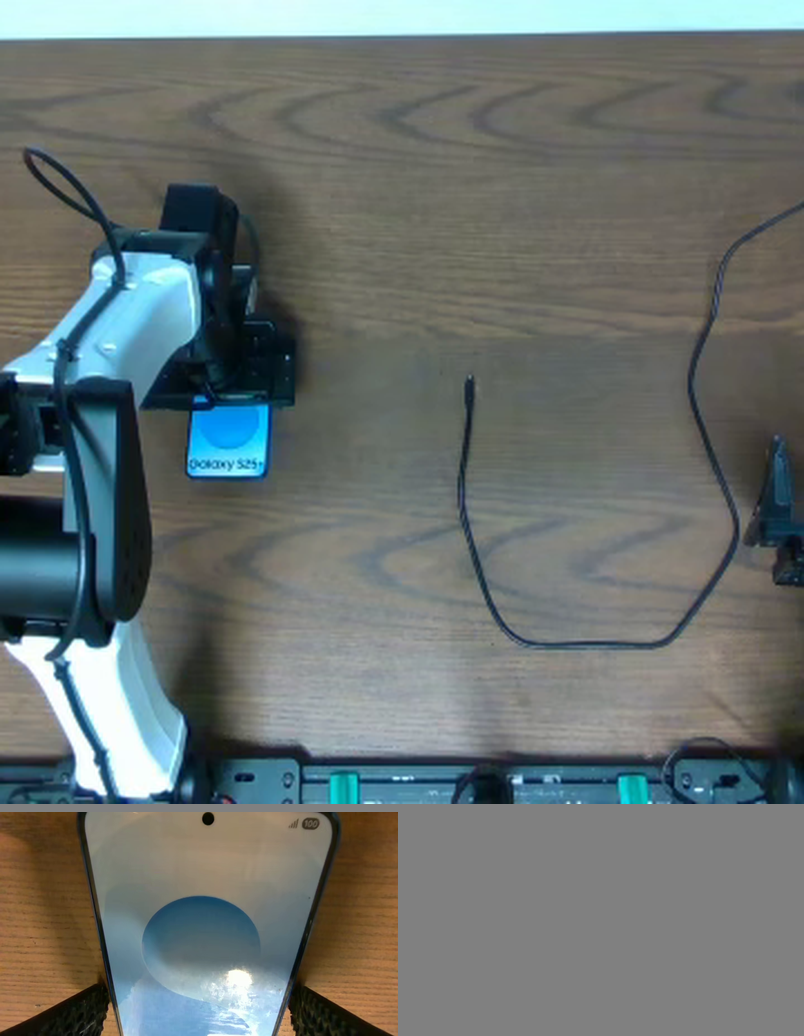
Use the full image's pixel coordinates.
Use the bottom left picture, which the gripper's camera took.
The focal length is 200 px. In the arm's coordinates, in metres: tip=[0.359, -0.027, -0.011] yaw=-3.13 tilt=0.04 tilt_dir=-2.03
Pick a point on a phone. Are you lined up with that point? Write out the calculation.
Phone: at (205, 937)
Spot straight below the gripper: (198, 995)
Error right in the picture ≈ 0.002 m
Error up in the picture ≈ 0.036 m
Picture right, in the arm's axes = (cos(yaw), sin(yaw)) = (cos(-3.13), sin(-3.13)) = (-1.000, -0.012)
Picture up, in the arm's axes = (-sin(yaw), cos(yaw)) = (0.012, -1.000)
Move = error right · picture right + error up · picture up = 0.002 · (-1.000, -0.012) + 0.036 · (0.012, -1.000) = (-0.002, -0.036) m
New position = tip + move = (0.359, -0.027) + (-0.002, -0.036) = (0.357, -0.063) m
Distance to move = √((-0.002)² + (-0.036)²) = 0.036 m
Lined up (within 0.02 m)? 0.036 ≥ 0.02, so no
